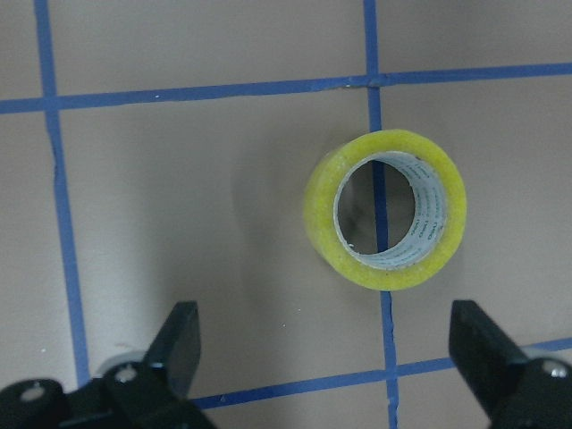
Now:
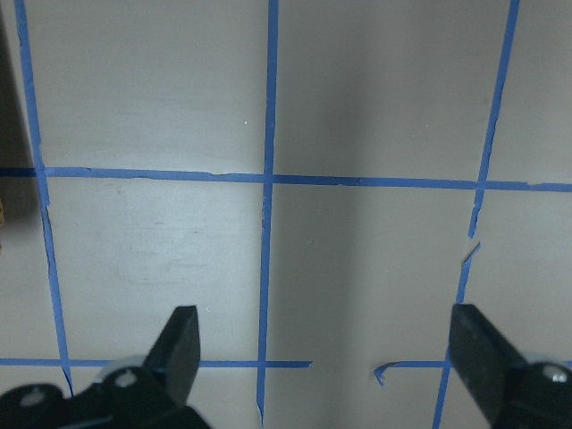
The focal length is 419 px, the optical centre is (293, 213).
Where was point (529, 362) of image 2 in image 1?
on the gripper
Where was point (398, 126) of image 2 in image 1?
[261, 315]
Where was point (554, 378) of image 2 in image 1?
on the gripper
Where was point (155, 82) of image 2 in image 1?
out of view
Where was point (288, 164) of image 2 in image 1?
hidden
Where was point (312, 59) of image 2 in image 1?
[126, 251]
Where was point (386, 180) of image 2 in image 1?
[261, 388]
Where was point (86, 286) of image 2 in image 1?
out of view
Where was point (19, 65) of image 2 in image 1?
out of view
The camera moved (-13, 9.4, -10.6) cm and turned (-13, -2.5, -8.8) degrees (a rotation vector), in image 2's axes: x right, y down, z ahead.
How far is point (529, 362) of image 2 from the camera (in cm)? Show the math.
In image 1: it moves with the camera, so can't triangulate
Depth: about 11.1 cm
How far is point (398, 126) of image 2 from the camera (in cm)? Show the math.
In image 1: (261, 315)
Lens distortion: small
Corrected for the turn = (261, 315) rotated by (13, 2.5, 8.8) degrees = (272, 214)
Shift in x = 272 - 398 = -126 px
Pixels from centre = 272 - 293 = -21 px
Depth = (focal length * move right - pixels from centre * move ahead) / shift = (419 * (-13) - (-21) * (-10.6)) / (-126) = (-5447 - 222.6) / (-126) = -5669.6 / (-126) = 45.0 cm
